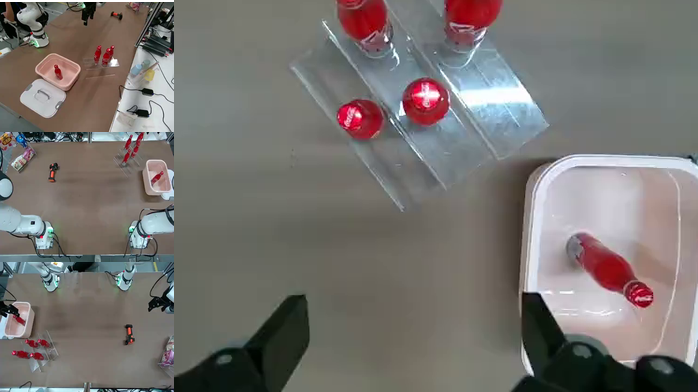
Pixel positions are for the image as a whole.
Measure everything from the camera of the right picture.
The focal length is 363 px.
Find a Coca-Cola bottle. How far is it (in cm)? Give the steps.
Position in the image: (609, 269)
Edges: (597, 283), (623, 257)
Span in the image = √((623 - 597)² + (283 - 257)²) = 37 px
True span ≈ 5.2 cm
Distance = focal length × true span / span in the image = 363 × 5.2 / 37 = 51.0 cm
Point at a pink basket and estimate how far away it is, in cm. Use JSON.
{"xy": [538, 224], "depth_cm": 46.3}
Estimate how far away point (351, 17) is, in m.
0.35
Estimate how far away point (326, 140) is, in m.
0.58
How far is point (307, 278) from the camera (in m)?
0.61
